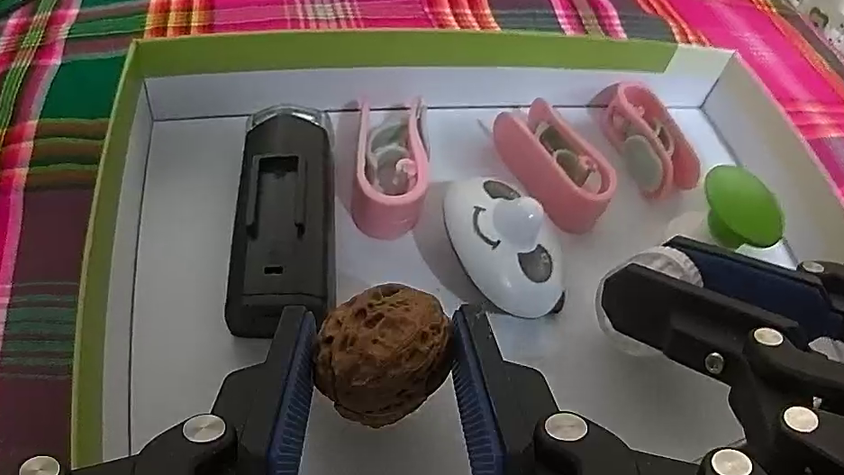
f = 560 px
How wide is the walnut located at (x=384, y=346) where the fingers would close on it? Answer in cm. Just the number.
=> 2.9
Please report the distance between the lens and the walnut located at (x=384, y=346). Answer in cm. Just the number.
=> 10.2
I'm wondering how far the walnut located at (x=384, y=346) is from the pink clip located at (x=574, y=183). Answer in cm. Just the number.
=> 9.1
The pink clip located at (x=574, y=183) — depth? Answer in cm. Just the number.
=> 16.4
